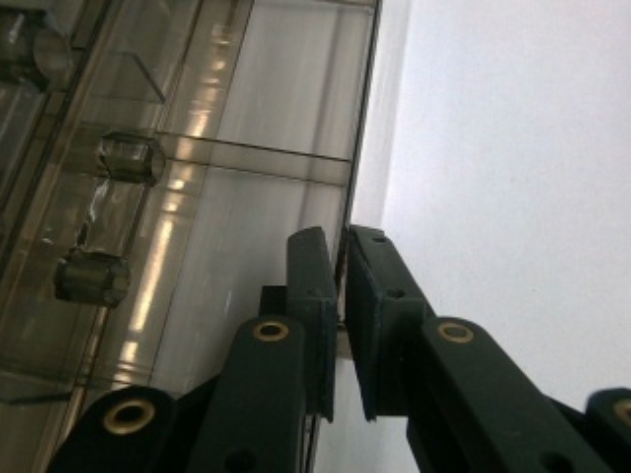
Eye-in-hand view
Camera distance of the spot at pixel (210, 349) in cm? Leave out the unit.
10.6
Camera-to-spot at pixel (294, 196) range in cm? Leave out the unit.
12.9
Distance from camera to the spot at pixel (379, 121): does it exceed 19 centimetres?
No.
